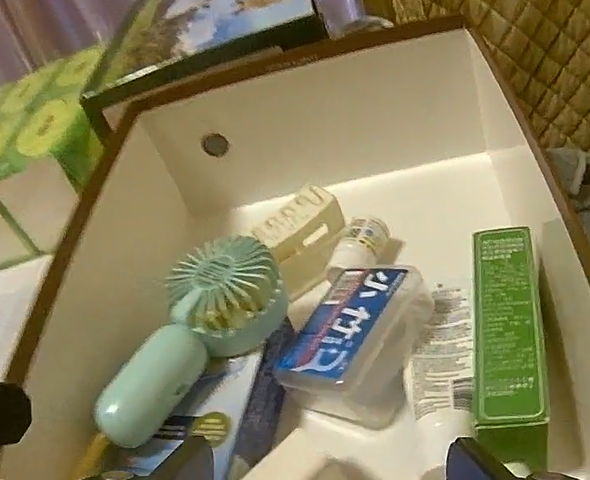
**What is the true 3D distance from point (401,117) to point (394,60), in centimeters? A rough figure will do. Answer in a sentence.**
The vector from point (401,117) to point (394,60) has a length of 5 cm.

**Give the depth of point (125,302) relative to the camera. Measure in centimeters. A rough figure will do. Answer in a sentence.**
Point (125,302) has a depth from the camera of 36 cm.

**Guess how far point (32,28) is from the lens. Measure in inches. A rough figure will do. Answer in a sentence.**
From the lens, point (32,28) is about 55 in away.

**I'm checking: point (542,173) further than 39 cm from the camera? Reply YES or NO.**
NO

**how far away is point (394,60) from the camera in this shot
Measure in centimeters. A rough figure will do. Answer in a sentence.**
The estimated depth of point (394,60) from the camera is 39 cm.

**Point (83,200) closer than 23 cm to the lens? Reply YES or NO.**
NO

